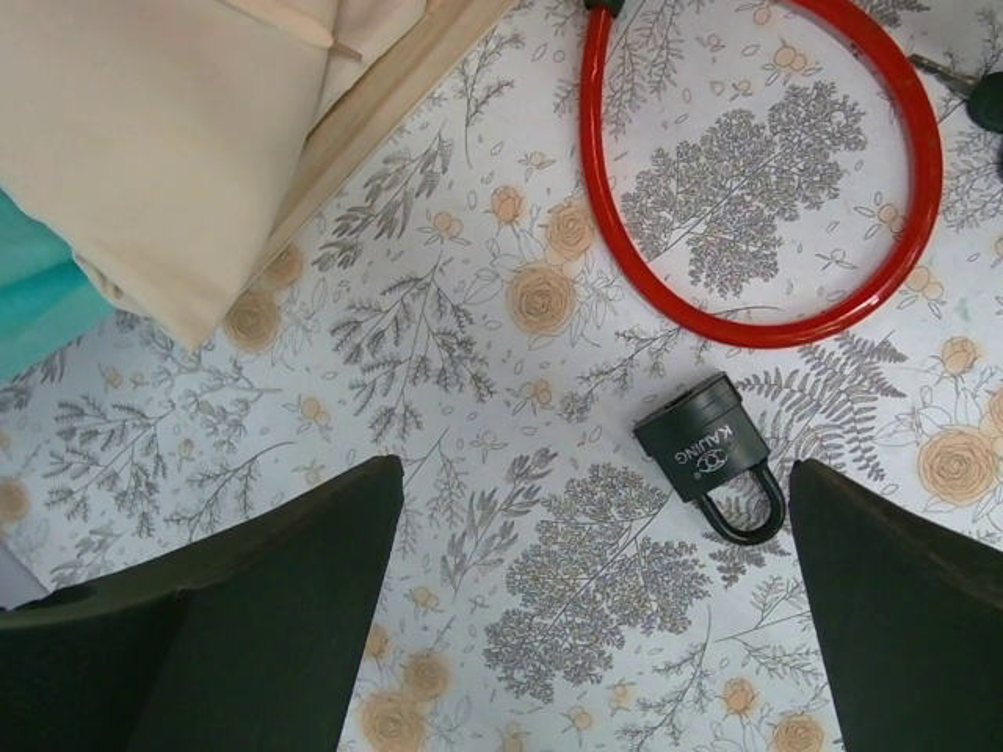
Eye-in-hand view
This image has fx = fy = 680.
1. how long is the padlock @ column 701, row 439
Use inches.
About 3.6 in, I think.
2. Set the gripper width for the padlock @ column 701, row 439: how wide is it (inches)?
Best guess: 2.0 in.
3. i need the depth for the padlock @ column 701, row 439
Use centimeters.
Roughly 34.0 cm from the viewpoint.
